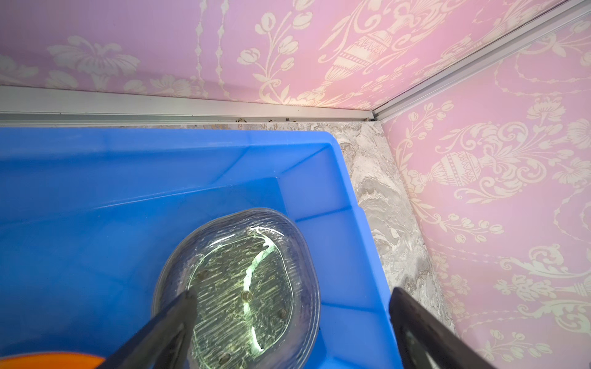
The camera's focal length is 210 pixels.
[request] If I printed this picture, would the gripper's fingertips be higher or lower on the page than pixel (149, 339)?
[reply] higher
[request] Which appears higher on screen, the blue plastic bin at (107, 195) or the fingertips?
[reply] the blue plastic bin at (107, 195)
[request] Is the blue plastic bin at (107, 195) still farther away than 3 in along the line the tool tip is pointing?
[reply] no
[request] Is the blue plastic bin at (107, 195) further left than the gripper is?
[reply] yes
